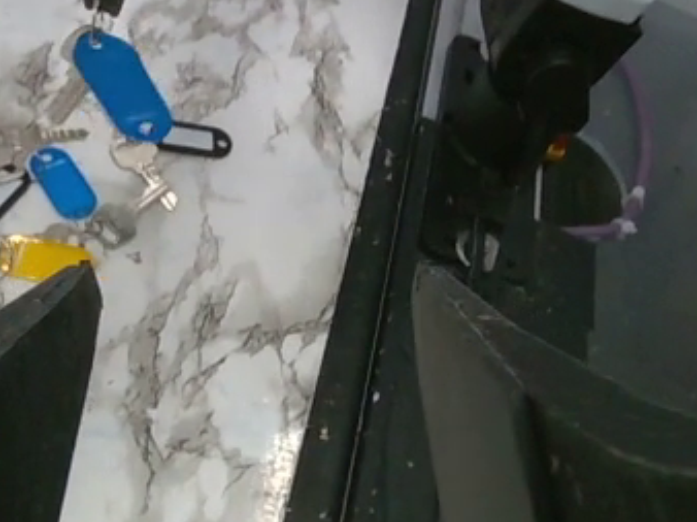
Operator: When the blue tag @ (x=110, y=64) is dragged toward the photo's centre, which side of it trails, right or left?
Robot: left
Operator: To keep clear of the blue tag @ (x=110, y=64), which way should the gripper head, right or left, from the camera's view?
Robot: right
